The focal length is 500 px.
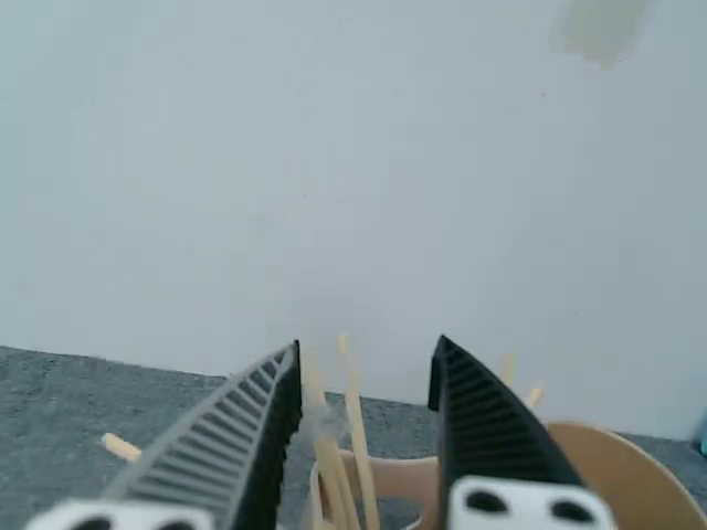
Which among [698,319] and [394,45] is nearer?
[394,45]

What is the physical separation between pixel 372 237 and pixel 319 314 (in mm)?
85

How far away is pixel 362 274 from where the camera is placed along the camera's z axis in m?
0.42

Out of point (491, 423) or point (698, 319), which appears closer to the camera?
point (491, 423)

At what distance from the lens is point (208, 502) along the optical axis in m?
0.08

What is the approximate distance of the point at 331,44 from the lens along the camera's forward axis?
327 millimetres

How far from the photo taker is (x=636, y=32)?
332 mm

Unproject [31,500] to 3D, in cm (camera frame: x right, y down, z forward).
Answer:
(-19.9, 14.7, 30.9)

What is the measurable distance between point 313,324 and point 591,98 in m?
0.28

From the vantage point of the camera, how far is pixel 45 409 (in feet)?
1.20

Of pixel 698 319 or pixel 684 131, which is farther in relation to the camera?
pixel 698 319

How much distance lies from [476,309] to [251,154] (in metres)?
0.23

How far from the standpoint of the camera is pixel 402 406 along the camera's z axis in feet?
1.67

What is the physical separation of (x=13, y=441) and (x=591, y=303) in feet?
1.52

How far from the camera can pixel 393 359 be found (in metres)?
0.47

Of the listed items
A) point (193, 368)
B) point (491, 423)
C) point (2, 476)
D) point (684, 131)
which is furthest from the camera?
point (193, 368)

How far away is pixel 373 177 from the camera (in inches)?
14.72

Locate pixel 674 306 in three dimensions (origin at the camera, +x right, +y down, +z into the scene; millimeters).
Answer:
(289, 37, 448)

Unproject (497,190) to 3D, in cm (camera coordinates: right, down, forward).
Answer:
(11.3, -5.8, 38.7)

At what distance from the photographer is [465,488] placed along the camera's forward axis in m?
0.07

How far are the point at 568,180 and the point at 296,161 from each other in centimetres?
20.8

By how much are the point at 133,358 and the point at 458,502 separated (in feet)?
1.38

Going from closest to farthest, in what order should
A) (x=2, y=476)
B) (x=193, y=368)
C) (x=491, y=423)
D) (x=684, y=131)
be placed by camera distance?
(x=491, y=423) → (x=2, y=476) → (x=684, y=131) → (x=193, y=368)
